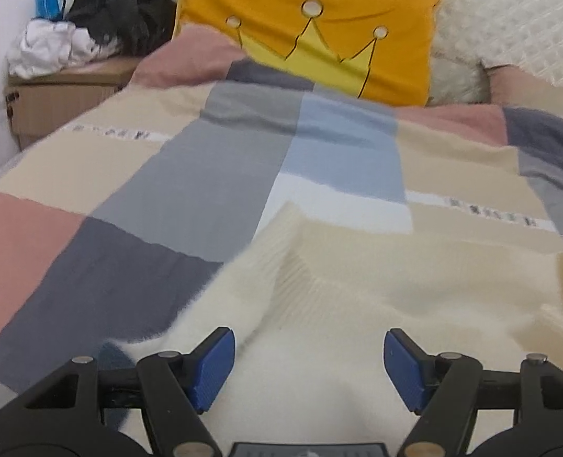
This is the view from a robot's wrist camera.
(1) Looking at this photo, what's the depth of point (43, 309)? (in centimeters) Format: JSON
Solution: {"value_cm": 26.2}
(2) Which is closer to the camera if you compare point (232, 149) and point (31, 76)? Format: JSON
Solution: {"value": "point (232, 149)"}
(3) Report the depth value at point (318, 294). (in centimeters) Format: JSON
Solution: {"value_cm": 26.6}
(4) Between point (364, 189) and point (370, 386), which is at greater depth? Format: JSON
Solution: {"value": "point (364, 189)"}
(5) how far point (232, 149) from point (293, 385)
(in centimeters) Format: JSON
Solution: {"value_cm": 37.8}
